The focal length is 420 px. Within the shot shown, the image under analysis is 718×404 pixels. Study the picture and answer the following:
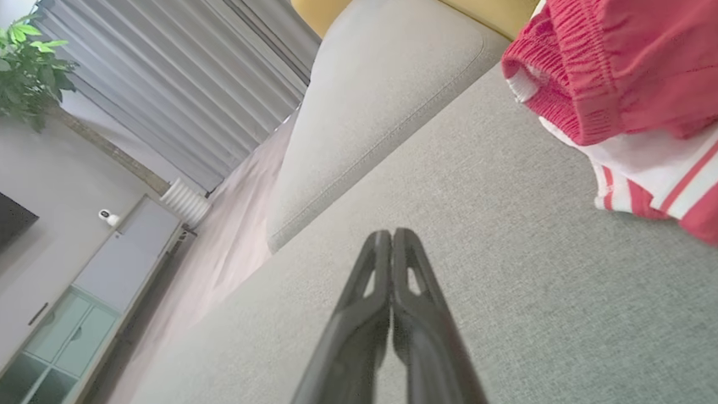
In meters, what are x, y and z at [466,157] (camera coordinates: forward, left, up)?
(0.331, -0.087, 0.035)

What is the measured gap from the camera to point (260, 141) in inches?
162.71

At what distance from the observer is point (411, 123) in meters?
0.650

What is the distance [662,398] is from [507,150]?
0.617 ft

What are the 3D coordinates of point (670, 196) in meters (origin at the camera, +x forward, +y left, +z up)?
(0.168, -0.133, 0.003)

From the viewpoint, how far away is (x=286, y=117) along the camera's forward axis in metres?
3.990

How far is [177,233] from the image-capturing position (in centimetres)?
319.9

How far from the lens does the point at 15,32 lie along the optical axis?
3.002 metres

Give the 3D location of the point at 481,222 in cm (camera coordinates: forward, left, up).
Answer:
(26.7, -8.0, -1.3)

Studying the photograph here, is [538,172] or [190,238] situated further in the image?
[190,238]

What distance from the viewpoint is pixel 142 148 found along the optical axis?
4009 mm

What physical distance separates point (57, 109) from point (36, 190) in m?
0.747

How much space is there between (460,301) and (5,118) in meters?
3.870

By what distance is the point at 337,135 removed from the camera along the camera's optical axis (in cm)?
76.2

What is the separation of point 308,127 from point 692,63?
0.859 m

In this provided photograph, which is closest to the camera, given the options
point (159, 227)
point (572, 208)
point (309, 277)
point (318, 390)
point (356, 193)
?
point (318, 390)

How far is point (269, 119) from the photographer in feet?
13.194

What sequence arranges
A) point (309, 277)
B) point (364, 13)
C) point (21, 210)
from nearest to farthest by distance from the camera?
point (309, 277) < point (364, 13) < point (21, 210)

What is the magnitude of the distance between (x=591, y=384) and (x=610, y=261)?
0.058 m

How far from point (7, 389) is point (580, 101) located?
8.341 feet

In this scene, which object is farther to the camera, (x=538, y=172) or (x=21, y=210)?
(x=21, y=210)

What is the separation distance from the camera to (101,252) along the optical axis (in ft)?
8.580

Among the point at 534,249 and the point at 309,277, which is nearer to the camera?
the point at 534,249
